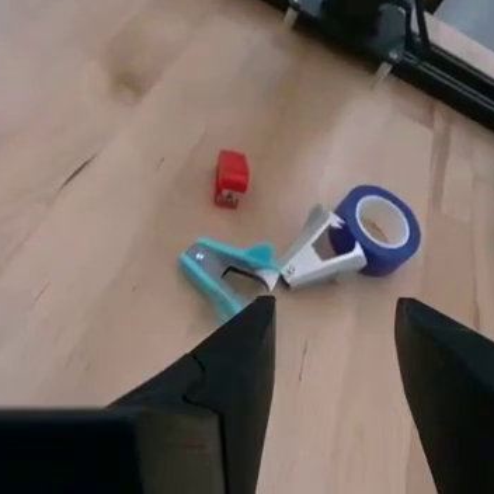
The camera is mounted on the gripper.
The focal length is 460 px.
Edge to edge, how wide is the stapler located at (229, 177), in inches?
1 in or so.
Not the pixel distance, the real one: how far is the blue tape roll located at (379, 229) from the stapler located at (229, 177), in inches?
I'd say 4 in.
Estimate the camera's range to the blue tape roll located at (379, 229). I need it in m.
About 0.31 m from the camera.
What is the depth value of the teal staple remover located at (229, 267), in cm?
Somewhere near 26 cm.
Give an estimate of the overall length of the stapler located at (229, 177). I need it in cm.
Around 4 cm, longest side.
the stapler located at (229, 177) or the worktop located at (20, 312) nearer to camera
The worktop is closer to the camera.
